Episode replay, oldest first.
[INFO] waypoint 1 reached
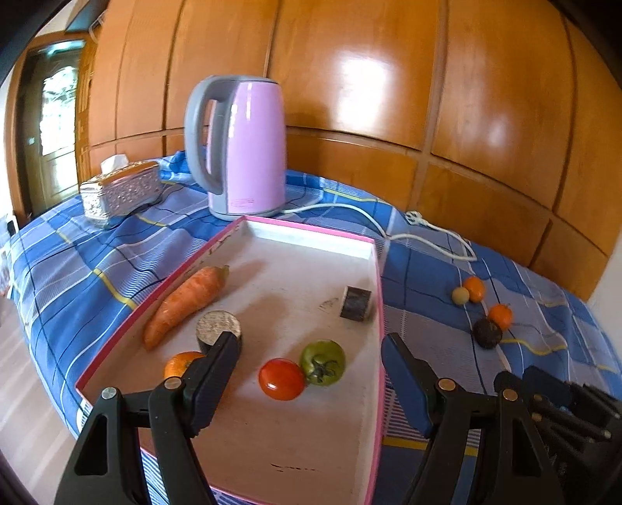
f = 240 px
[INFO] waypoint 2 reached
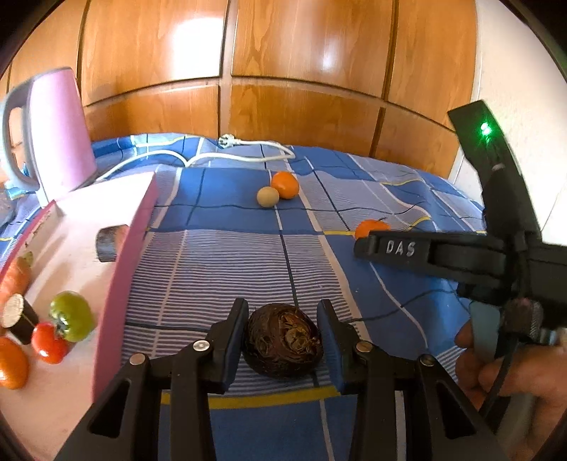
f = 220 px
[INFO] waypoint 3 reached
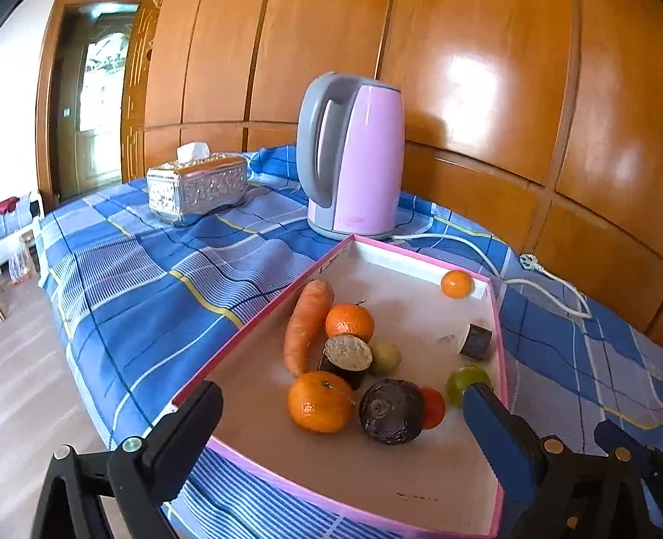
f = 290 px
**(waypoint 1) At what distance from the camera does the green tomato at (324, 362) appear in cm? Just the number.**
14.2

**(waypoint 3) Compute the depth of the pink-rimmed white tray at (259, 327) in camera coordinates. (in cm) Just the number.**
20.7

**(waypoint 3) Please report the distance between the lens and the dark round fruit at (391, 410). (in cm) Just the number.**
14.5

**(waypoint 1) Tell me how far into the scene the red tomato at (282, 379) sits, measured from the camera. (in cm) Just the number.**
13.5

